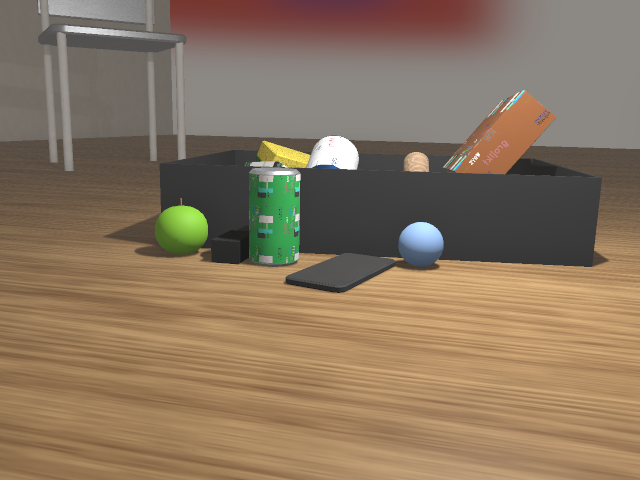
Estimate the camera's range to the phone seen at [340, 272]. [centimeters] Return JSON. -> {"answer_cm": 73}
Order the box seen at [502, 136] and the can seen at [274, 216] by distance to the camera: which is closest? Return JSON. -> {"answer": "can"}
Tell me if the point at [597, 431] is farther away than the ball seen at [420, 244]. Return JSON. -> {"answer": false}
